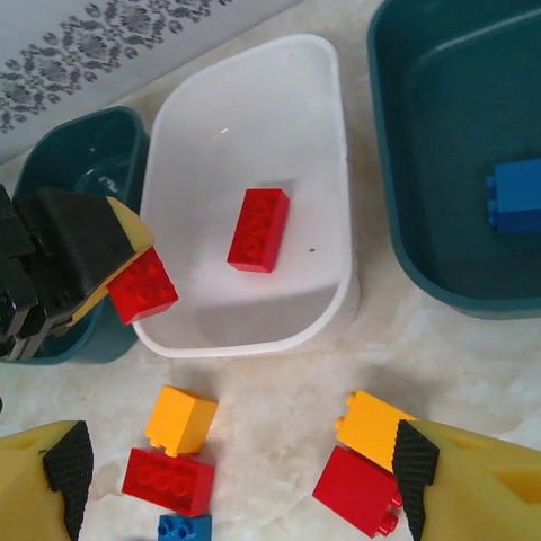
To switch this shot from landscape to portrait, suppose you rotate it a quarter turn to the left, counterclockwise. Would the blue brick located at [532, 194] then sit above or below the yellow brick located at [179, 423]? Above.
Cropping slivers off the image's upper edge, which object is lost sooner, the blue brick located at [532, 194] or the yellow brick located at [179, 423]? The blue brick.
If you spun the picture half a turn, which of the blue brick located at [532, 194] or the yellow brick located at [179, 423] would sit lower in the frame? The blue brick.
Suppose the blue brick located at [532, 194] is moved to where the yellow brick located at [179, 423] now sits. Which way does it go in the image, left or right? Left.
